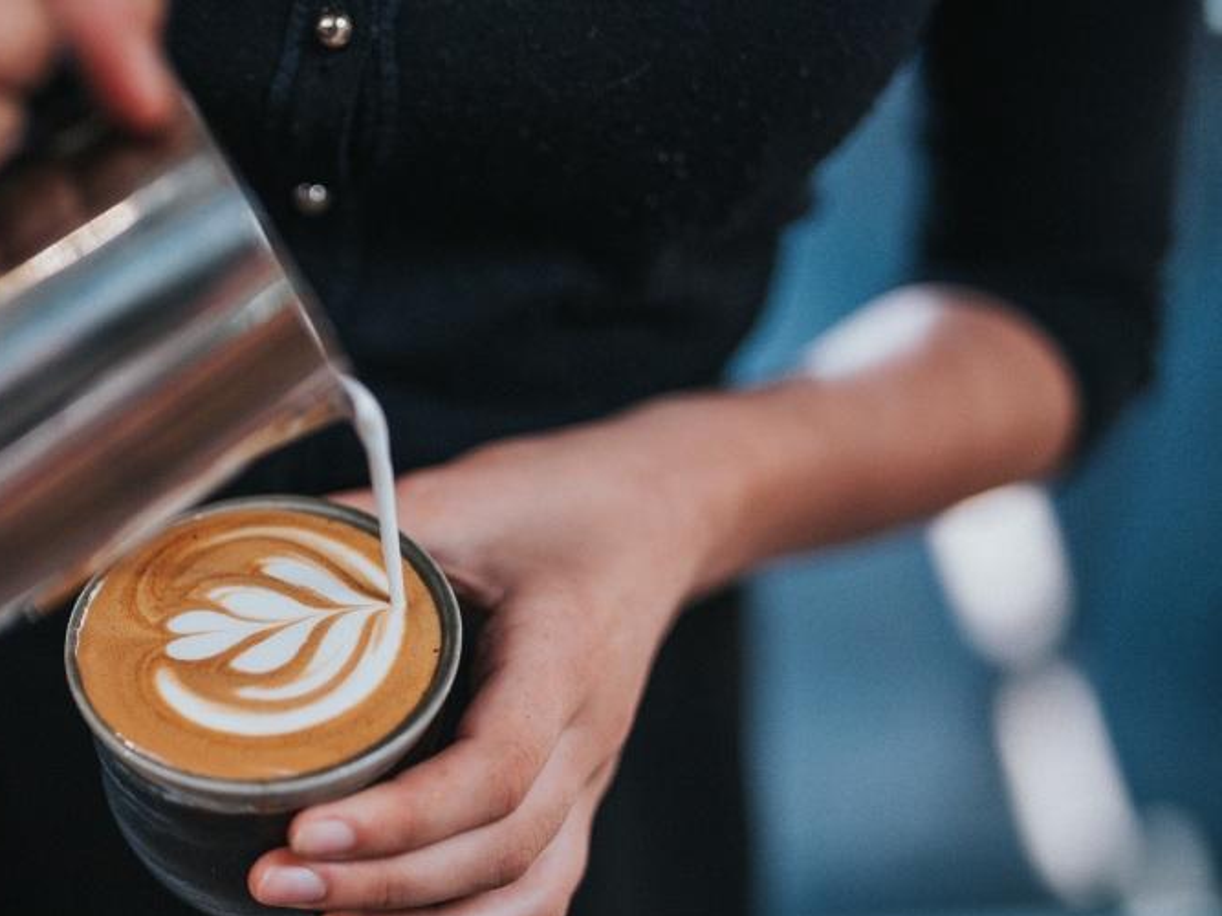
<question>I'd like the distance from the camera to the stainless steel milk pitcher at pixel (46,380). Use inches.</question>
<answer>It's 16 inches away.</answer>
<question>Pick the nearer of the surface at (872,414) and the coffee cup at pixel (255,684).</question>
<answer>The nearer one is the coffee cup at pixel (255,684).</answer>
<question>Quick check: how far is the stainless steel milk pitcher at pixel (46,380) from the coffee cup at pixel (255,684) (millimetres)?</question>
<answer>It comes to 117 millimetres.</answer>
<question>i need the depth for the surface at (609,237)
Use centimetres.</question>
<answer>I'd estimate 53 centimetres.</answer>
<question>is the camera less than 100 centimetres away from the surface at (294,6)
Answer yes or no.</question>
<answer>yes</answer>
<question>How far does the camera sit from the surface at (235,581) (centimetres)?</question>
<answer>Looks like 53 centimetres.</answer>
